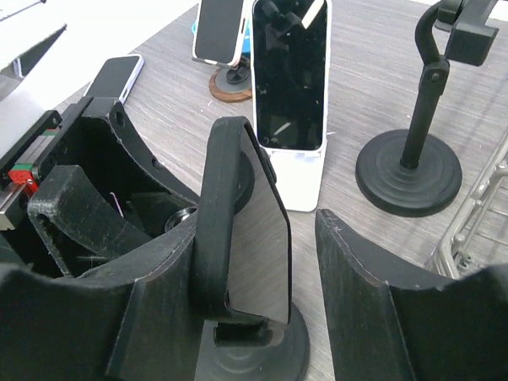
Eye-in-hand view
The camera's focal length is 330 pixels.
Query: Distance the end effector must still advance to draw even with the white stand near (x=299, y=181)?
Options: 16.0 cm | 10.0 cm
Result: 16.0 cm
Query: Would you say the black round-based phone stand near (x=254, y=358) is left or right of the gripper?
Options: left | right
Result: left
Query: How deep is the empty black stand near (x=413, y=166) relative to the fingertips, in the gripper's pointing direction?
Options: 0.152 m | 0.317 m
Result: 0.152 m
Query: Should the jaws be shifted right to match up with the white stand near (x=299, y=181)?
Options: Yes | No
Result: Yes
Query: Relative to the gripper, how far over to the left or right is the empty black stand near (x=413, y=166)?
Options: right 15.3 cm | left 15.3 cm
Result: right 15.3 cm
